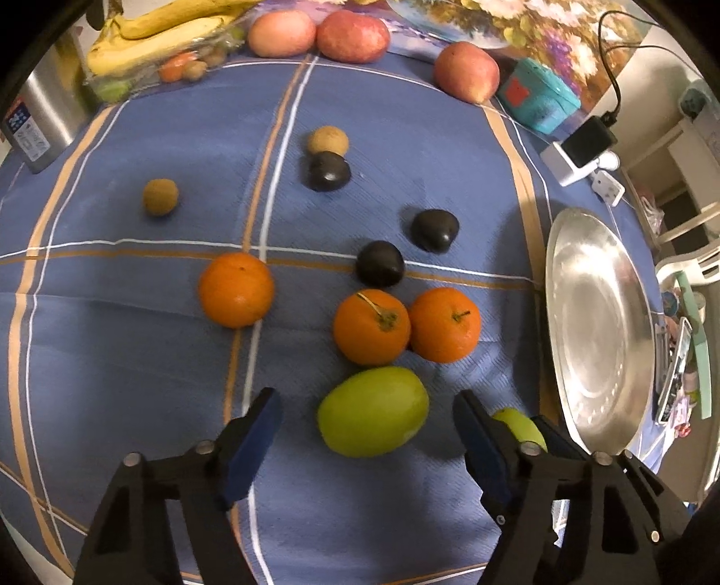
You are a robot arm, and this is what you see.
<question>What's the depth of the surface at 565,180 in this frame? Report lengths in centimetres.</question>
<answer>23 centimetres</answer>
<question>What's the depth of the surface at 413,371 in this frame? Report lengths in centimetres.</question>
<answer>15 centimetres</answer>
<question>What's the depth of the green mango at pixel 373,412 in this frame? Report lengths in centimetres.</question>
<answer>11 centimetres</answer>
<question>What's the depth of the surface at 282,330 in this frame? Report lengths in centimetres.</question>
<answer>14 centimetres</answer>
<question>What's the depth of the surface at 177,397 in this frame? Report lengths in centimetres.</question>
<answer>12 centimetres</answer>
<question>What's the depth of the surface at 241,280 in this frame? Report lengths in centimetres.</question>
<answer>11 centimetres</answer>
